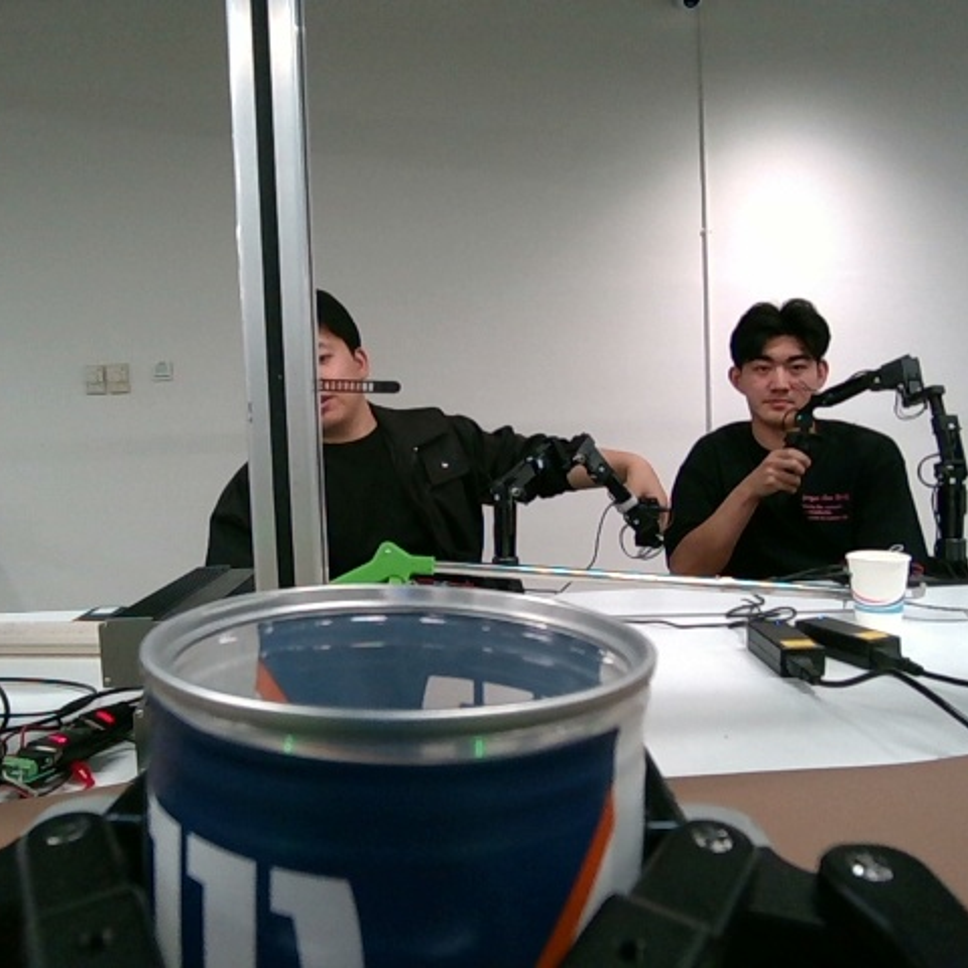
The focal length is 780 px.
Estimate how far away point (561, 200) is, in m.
3.322
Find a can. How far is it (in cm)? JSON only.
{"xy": [398, 797], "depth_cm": 9.0}
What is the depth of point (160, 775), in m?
0.101
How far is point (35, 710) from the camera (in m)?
0.738
